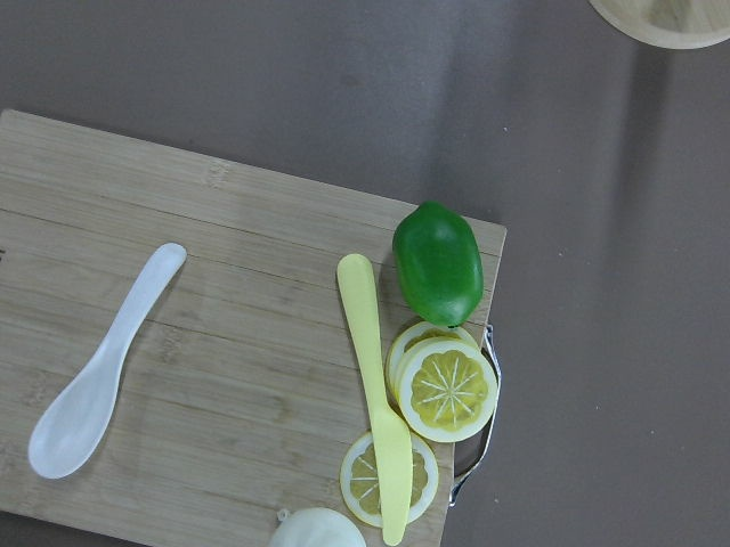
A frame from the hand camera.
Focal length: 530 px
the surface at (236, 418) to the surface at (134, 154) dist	178 millimetres
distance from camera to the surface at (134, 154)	334 millimetres
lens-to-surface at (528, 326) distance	344 millimetres
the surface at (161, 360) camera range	324 millimetres
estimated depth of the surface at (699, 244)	352 millimetres
